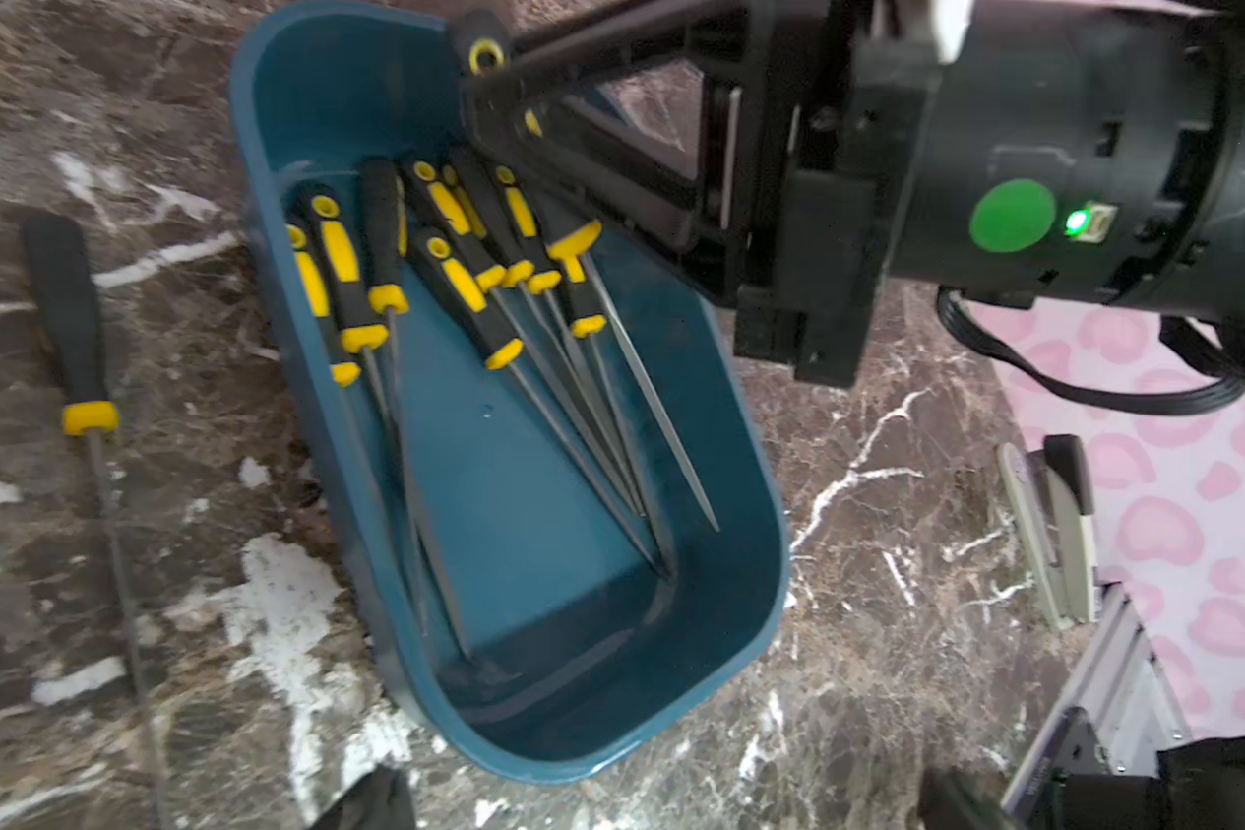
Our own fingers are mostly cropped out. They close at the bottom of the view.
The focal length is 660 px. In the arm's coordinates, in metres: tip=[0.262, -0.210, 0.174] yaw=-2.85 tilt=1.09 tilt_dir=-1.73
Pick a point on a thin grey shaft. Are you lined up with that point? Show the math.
Thin grey shaft: pixel (97, 451)
Going straight down, the gripper lands at: (332, 793)
Offset right in the image ≈ -0.084 m
Offset up in the image ≈ 0.084 m
Image right, in the arm's axes = (cos(yaw), sin(yaw)) = (cos(-2.85), sin(-2.85)) = (-0.958, -0.287)
Image up, in the arm's axes = (-sin(yaw), cos(yaw)) = (0.287, -0.958)
Move = offset right * image right + offset up * image up = -0.084 * (-0.958, -0.287) + 0.084 * (0.287, -0.958) = (0.105, -0.056) m
Goal = tip + move = (0.262, -0.210) + (0.105, -0.056) = (0.367, -0.266) m
Length of the move = sqrt(0.105^2 + (-0.056)^2) = 0.119 m
Lined up (within 0.02 m)? 0.119 >= 0.02, so no
